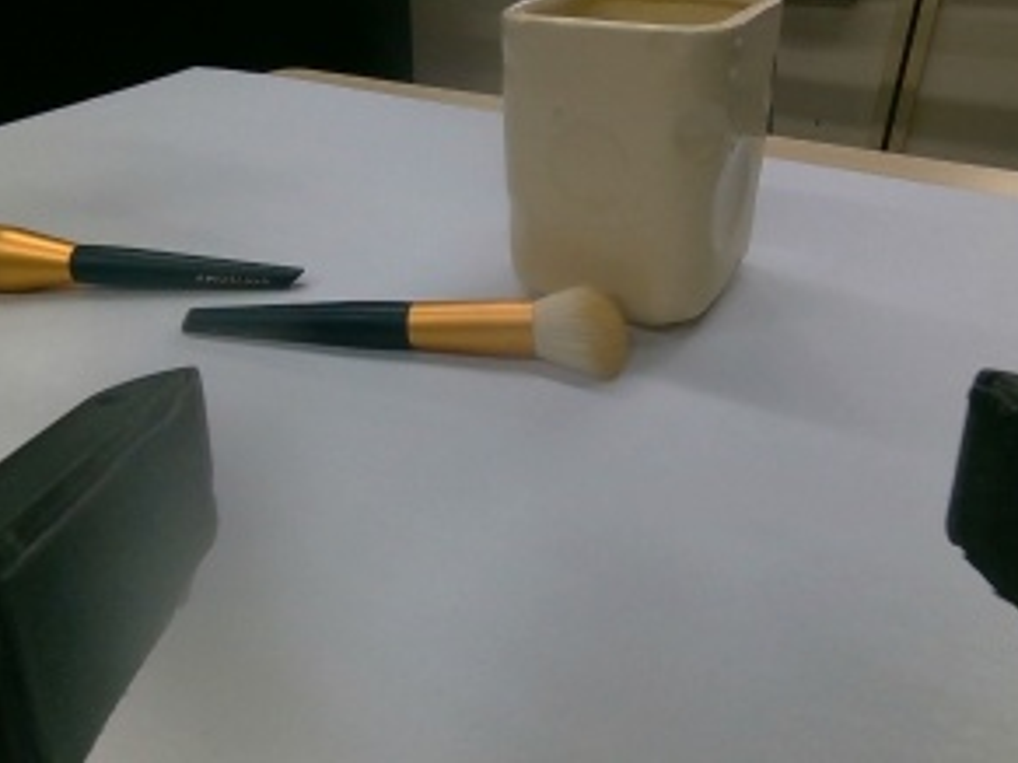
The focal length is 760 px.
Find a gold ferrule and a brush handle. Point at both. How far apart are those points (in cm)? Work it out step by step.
Gold ferrule: pixel (12, 260), depth ≈ 32.2 cm
Brush handle: pixel (99, 264), depth ≈ 32.3 cm
Offset in the image plane ≈ 3.8 cm
Depth offset = 32.3 - 32.2 = 0.1 cm
Straight-line distance = √(offset in the image plane² + depth offset²) = √(3.8² + 0.1²) = 3.8 cm
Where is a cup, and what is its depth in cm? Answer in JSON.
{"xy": [638, 54], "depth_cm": 23.0}
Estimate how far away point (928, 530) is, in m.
0.20
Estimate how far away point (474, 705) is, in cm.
16.6
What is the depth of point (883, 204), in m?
0.37
